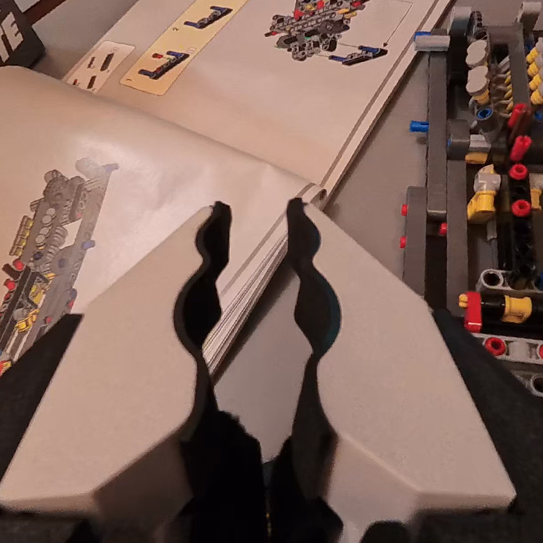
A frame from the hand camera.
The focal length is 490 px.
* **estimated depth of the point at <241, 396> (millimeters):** 193
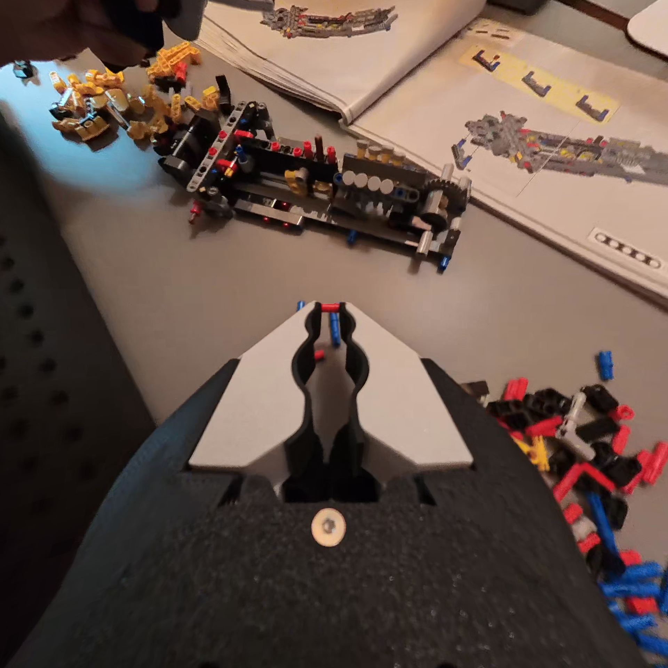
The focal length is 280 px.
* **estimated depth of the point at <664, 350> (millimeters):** 161
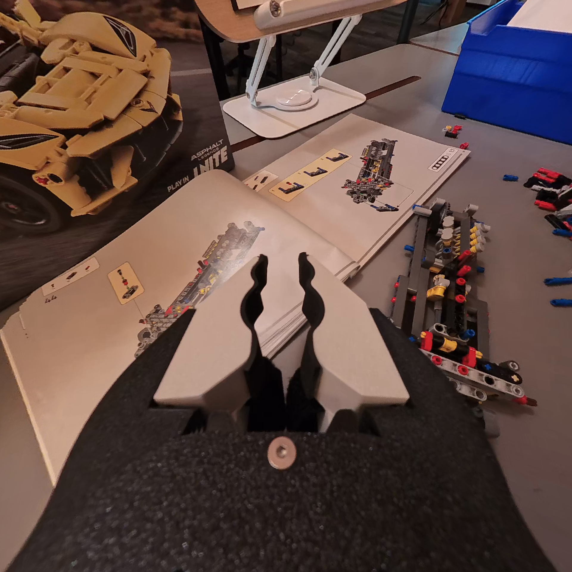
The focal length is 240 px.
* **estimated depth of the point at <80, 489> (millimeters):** 48
